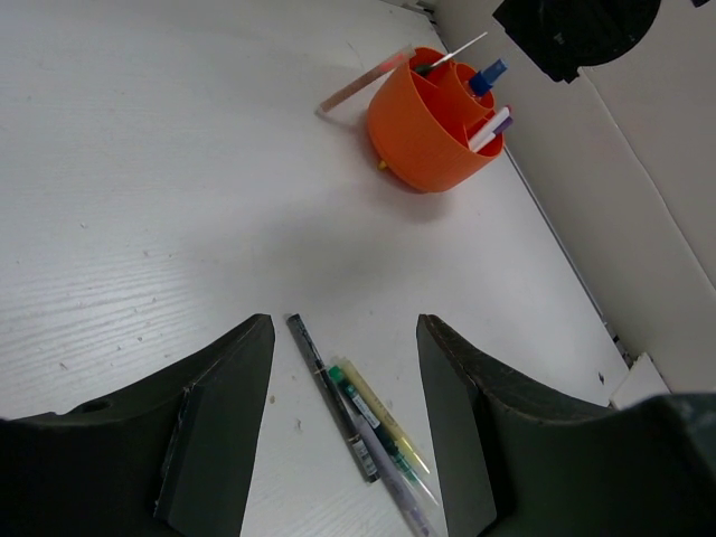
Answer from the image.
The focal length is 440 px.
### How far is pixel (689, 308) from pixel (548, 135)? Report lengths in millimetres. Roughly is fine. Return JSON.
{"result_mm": 354}

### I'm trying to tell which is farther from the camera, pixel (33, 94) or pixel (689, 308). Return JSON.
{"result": "pixel (689, 308)"}

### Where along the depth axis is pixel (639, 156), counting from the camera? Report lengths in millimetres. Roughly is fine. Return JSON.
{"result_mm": 668}

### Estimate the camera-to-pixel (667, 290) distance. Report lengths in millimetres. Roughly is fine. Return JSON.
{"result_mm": 682}

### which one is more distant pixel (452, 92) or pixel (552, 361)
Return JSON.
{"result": "pixel (552, 361)"}

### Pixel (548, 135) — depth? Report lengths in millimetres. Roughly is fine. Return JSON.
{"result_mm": 751}

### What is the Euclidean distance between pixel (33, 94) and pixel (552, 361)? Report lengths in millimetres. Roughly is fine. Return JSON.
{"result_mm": 582}

